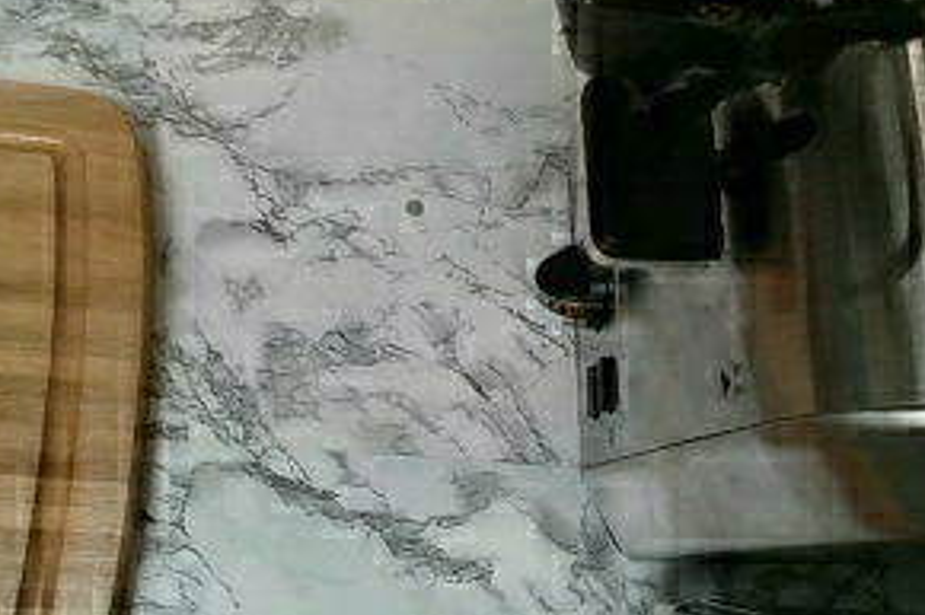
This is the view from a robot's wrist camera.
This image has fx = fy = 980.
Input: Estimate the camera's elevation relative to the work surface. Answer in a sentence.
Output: The lens's height over the work surface is 32.8 cm.
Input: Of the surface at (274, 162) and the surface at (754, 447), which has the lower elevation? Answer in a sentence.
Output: Of the surface at (274, 162) and the surface at (754, 447), the surface at (274, 162) is lower.
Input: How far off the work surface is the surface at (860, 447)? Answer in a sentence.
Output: The surface at (860, 447) is 16.3 cm above the work surface.
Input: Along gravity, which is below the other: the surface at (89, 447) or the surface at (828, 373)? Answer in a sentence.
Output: Of the surface at (89, 447) and the surface at (828, 373), the surface at (89, 447) is lower.
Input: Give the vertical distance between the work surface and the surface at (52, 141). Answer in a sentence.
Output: Measured up from the work surface, the surface at (52, 141) is at 1.9 cm.
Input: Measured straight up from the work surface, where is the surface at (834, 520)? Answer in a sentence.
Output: Measured up from the work surface, the surface at (834, 520) is at 15.0 cm.
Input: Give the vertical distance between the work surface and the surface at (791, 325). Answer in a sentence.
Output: Measured up from the work surface, the surface at (791, 325) is at 15.9 cm.
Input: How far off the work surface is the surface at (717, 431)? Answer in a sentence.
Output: Relative to the work surface, the height of the surface at (717, 431) is 13.1 cm.
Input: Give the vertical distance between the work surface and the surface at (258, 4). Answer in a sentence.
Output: The surface at (258, 4) is 0.0 cm above the work surface.
